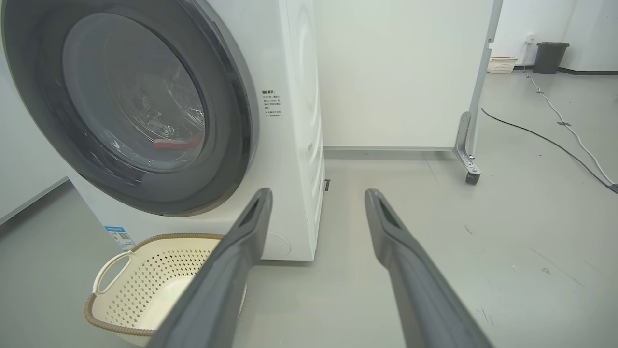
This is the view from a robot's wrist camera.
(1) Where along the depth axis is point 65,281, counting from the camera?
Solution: 63.7 centimeters
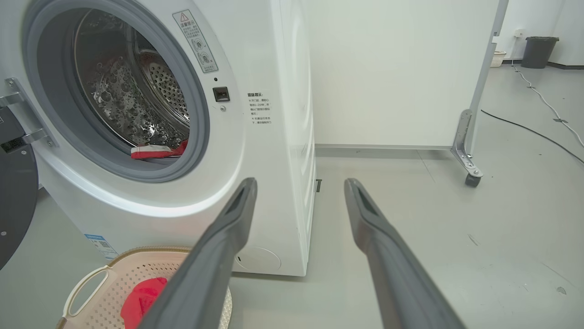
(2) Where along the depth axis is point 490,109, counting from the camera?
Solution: 129.1 centimeters
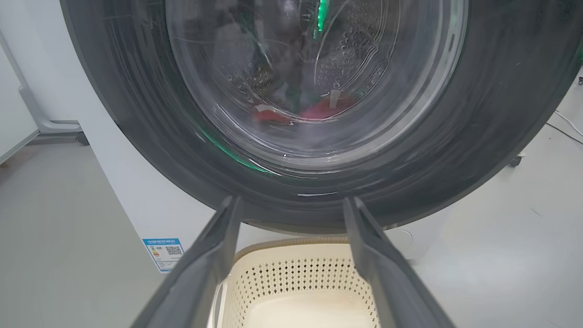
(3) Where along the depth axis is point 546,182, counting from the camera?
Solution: 78.6 centimeters
